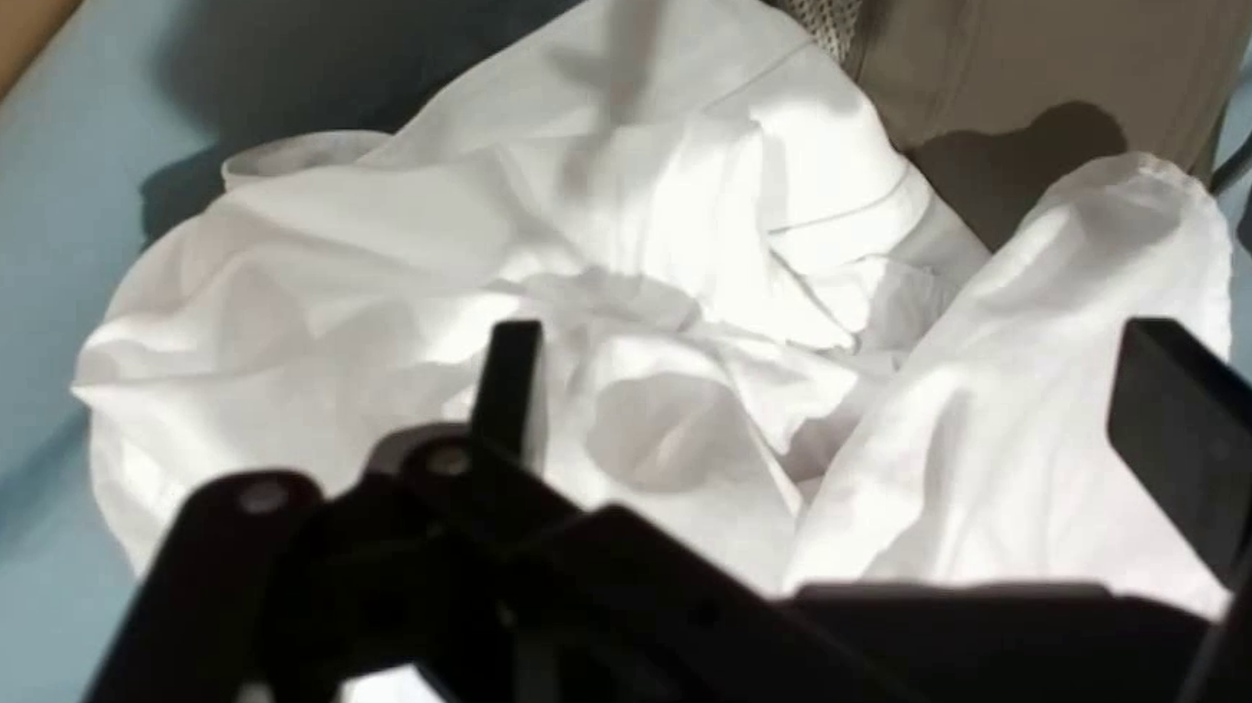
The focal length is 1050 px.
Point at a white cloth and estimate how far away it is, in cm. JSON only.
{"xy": [827, 380], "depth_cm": 27.5}
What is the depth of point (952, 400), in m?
0.256
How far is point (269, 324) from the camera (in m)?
0.223
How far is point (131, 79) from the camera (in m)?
0.311
